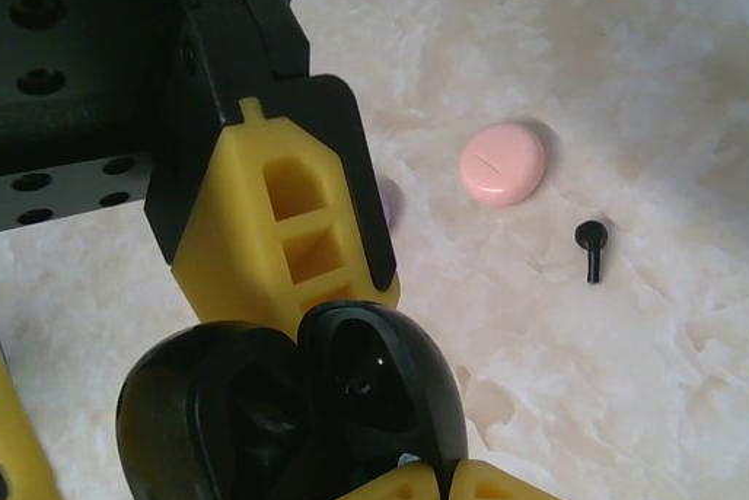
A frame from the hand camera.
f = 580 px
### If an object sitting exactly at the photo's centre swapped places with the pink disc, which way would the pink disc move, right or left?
Left.

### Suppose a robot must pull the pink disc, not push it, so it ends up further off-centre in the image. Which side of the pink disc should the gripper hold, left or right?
Right.

